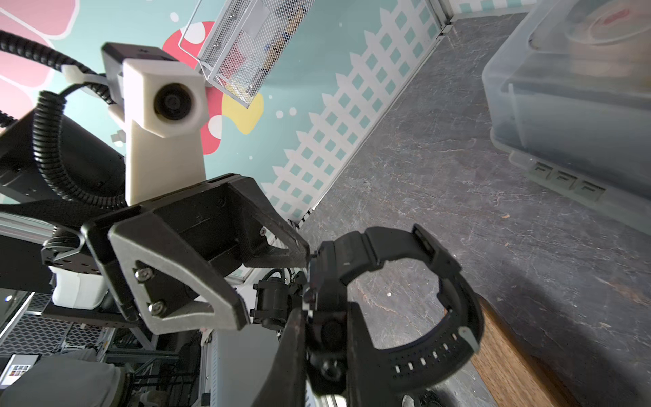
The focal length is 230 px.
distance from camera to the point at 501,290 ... 31cm
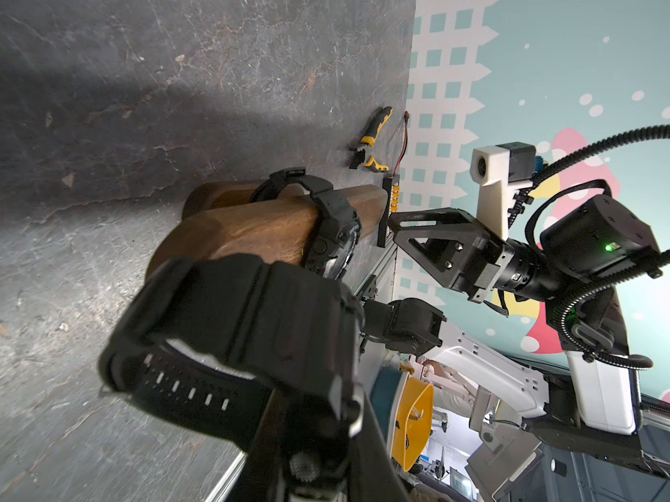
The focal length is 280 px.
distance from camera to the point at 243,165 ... 22cm
